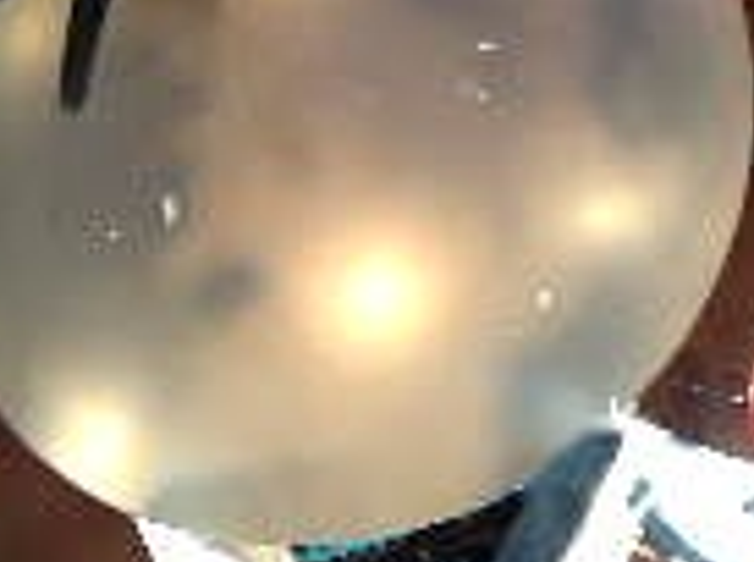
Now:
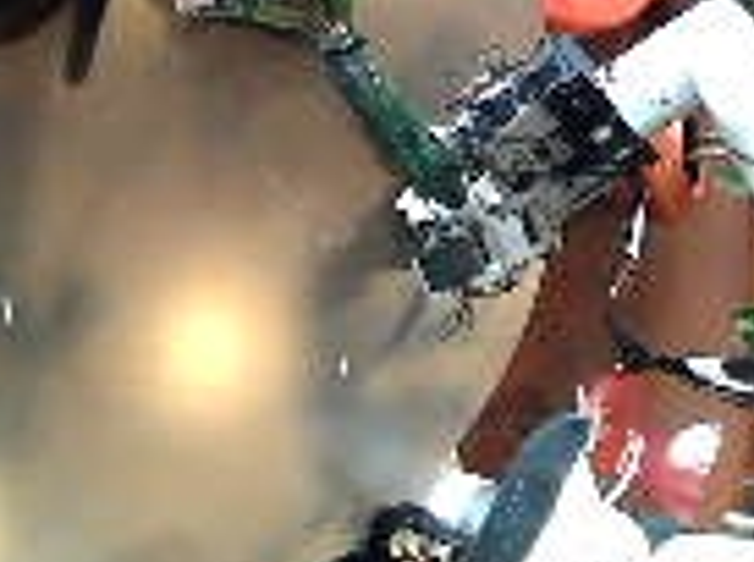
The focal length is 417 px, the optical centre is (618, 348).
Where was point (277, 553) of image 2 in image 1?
[445, 480]
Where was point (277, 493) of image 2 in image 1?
[456, 418]
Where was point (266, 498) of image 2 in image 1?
[443, 422]
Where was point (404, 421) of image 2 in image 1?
[592, 359]
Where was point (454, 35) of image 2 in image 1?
out of view
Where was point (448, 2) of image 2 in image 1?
out of view
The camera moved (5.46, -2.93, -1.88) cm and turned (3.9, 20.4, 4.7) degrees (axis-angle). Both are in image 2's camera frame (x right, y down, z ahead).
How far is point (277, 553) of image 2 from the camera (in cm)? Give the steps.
Same point in image 1: (445, 480)
Lens distortion: too large to triangulate
Depth by eye ≈ 28.0 cm
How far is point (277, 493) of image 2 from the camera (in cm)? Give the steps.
Same point in image 1: (456, 418)
Lens distortion: too large to triangulate
Depth by eye ≈ 28.5 cm
